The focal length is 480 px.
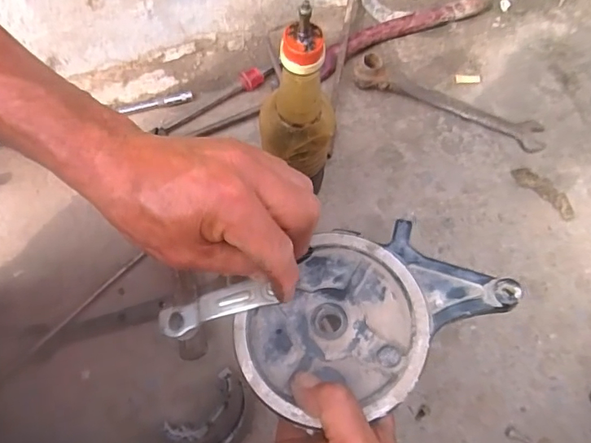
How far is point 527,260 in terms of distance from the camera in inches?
24.33

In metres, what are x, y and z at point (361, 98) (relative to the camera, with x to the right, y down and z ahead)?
(0.093, -0.172, 0.676)

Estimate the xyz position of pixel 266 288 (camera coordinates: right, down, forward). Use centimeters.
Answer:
(-1.9, 4.5, 32.3)

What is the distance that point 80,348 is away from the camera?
0.56 metres

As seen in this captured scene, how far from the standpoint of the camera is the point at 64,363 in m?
0.56

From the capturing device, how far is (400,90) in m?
0.67

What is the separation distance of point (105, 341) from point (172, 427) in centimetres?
12.9

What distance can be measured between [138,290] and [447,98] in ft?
1.60

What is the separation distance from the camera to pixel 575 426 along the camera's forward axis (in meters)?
0.55

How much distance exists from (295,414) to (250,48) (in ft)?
1.79

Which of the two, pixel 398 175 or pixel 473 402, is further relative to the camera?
pixel 398 175

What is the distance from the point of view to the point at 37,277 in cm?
59.2

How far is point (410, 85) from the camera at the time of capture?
2.201 ft

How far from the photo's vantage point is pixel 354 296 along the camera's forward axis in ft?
1.05

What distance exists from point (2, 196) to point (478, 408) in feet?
2.10

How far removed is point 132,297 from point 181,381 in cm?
12.0

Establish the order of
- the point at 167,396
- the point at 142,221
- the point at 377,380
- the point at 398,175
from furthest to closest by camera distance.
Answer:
1. the point at 398,175
2. the point at 167,396
3. the point at 377,380
4. the point at 142,221

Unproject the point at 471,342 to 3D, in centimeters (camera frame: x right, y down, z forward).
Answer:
(21.0, 14.4, 57.4)

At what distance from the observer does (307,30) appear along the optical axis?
358mm

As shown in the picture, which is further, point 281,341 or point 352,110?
point 352,110

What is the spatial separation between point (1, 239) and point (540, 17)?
0.82m

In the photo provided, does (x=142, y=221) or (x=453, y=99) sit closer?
(x=142, y=221)

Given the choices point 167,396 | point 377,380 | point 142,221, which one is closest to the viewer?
point 142,221
